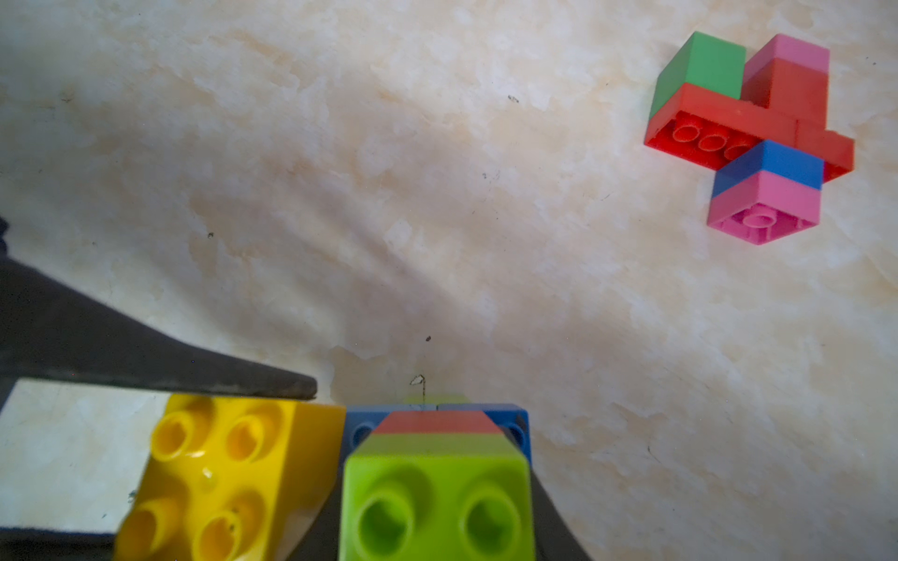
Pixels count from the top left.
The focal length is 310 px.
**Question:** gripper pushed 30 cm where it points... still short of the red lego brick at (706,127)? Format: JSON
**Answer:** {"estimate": false}

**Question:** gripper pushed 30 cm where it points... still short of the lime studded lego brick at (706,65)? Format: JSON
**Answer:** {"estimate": false}

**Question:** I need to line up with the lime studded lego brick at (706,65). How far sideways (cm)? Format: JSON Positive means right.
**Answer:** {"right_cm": 15.6}

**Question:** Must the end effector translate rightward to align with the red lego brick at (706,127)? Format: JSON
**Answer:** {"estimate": true}

